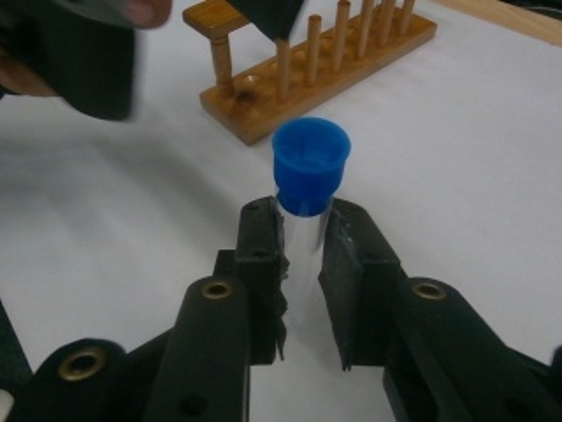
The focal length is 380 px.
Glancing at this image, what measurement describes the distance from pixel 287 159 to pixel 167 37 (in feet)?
1.312

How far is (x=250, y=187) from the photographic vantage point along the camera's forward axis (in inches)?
10.81

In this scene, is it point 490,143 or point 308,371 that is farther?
point 490,143

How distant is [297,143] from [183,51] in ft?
1.207

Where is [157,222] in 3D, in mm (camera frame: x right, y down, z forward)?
(-84, 8, 256)

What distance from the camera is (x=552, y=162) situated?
0.286 meters

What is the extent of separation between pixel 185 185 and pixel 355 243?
215 mm

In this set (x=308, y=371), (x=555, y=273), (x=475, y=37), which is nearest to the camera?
(x=308, y=371)

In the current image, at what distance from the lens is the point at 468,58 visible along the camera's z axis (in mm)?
370

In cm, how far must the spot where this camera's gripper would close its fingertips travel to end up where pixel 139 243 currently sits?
16.4

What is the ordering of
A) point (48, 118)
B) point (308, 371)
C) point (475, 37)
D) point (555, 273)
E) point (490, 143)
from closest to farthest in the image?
point (308, 371) < point (555, 273) < point (490, 143) < point (48, 118) < point (475, 37)

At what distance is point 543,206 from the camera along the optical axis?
261mm

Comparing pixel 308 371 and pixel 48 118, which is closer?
pixel 308 371

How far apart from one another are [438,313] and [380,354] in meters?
0.020

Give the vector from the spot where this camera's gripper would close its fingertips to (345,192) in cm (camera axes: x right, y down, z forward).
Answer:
(4.1, -1.9, 15.9)

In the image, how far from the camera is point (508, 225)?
25.2cm

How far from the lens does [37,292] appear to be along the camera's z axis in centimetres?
22.4

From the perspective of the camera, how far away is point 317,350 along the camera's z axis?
8.02 inches

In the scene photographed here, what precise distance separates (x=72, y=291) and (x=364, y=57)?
0.299 meters

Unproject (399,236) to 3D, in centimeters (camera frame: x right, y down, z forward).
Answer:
(7.5, 1.6, 24.7)

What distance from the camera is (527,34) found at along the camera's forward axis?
0.430 metres

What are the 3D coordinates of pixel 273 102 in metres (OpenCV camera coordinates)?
(-0.007, -0.088, 0.310)

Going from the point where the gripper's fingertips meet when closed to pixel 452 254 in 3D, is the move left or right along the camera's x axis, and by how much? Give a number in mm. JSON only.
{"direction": "right", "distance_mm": 102}

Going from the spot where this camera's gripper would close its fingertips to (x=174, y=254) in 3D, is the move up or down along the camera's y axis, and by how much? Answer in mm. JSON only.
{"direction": "down", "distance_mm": 21}

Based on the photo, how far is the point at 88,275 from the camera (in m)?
0.231

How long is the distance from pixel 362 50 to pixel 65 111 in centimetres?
26.9

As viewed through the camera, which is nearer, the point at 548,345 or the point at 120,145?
the point at 548,345
